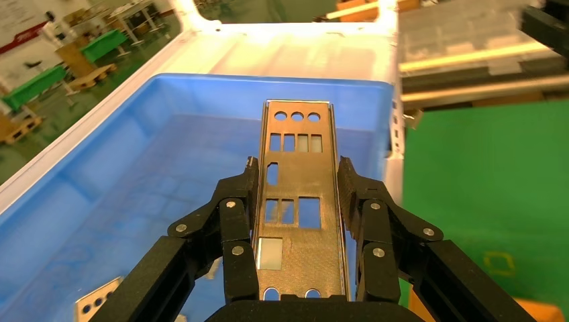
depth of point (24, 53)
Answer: 298.2 centimetres
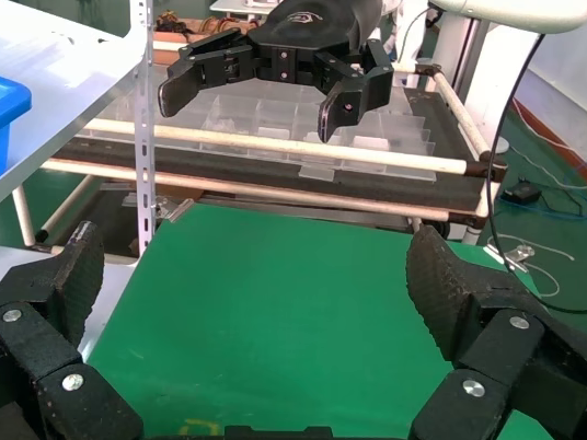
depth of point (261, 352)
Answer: 58.0 centimetres
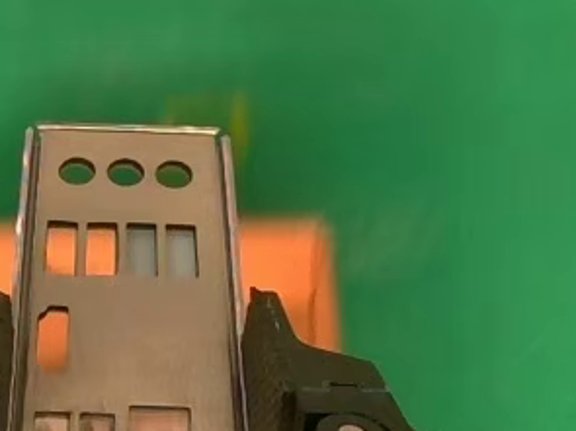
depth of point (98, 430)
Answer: 14.6 centimetres
